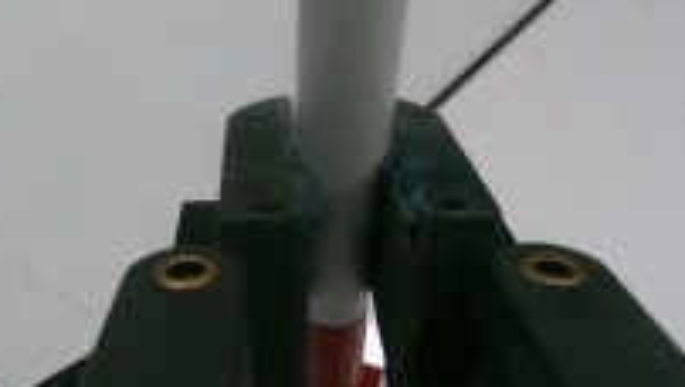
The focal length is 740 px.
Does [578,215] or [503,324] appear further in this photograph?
[578,215]

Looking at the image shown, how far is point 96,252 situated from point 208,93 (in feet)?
0.205

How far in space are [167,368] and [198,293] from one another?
0.45 inches

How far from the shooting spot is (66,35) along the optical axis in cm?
23.1

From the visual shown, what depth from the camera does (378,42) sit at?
87 mm

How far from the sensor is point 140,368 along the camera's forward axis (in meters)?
0.062

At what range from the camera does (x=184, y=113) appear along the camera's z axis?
20.3cm

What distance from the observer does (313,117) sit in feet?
0.306

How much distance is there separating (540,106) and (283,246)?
13.3cm

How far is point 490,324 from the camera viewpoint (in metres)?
0.081

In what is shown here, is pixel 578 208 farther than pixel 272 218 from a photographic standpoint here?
Yes

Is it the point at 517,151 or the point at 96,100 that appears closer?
the point at 517,151

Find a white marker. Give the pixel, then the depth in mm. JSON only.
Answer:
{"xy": [350, 25], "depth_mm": 86}

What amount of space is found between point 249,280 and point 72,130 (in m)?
0.135

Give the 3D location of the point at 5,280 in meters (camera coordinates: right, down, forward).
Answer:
(-0.077, 0.020, 0.162)

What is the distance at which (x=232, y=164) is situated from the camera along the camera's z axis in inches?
3.69

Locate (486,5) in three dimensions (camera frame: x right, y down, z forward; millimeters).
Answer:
(45, -60, 240)

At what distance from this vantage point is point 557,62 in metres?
0.210
